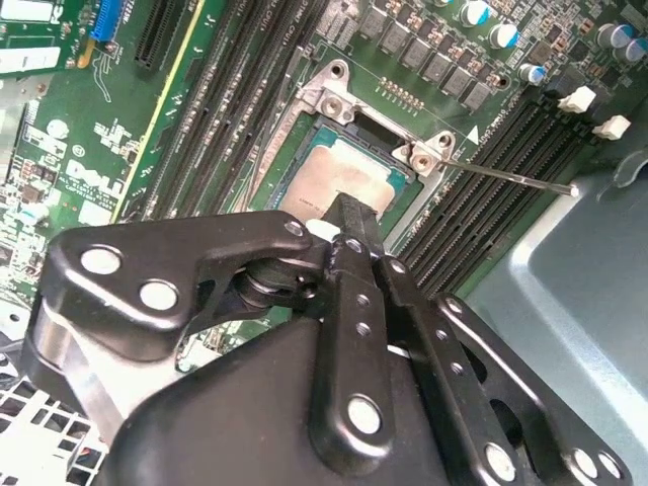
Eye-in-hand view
What's the z-distance of the surface at (85,292) from the camera in centimeters? Digits only.
=> 6.2
What's the z-distance of the surface at (371,379) from the camera in centimeters? Digits only.
=> 6.9
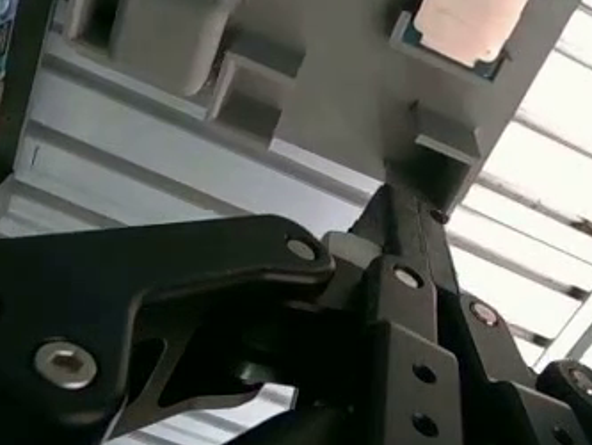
What's the z-distance of the surface at (52,120) from the camera in centimeters? Digits only.
=> 39.2
What's the z-distance of the surface at (384,225) from the camera in centimeters? Digits only.
=> 15.0
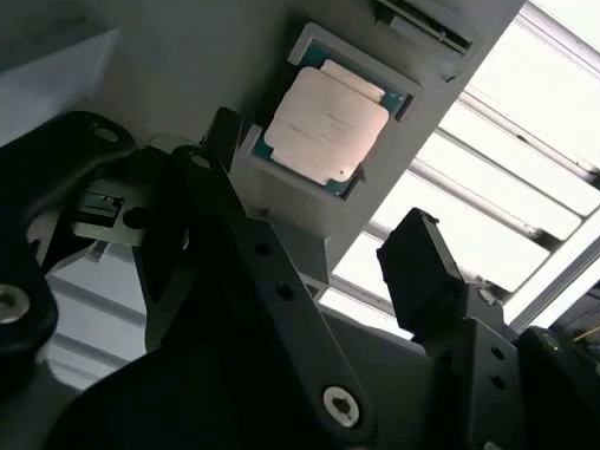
What's the z-distance of the surface at (402,313) from the camera in centimeters? Digits only.
=> 13.2
What's the z-distance of the surface at (409,372) from the camera in centimeters? Digits only.
=> 8.6
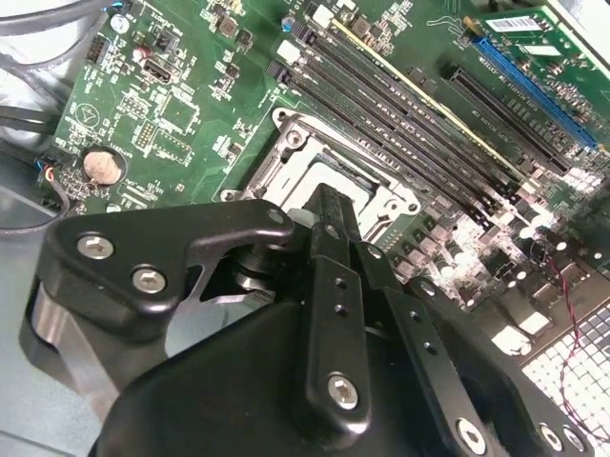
What's the z-distance of the surface at (297,169) from the camera in centimeters? Digits only.
=> 21.1
What's the z-distance of the surface at (37,171) from the camera in centimeters? Digits only.
=> 23.1
